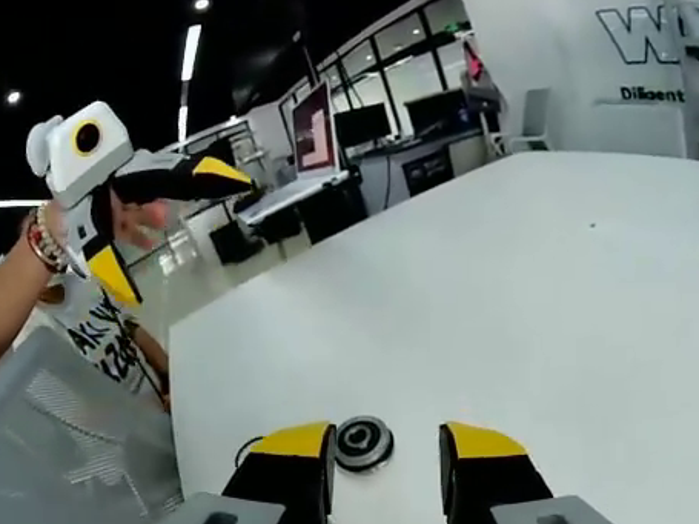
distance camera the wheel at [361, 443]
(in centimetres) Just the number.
19.3

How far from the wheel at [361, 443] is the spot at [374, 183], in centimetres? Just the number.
205.1

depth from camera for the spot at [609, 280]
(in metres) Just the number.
0.265

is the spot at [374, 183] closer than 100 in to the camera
yes

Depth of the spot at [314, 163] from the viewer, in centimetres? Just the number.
86.2

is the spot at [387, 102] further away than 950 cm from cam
no

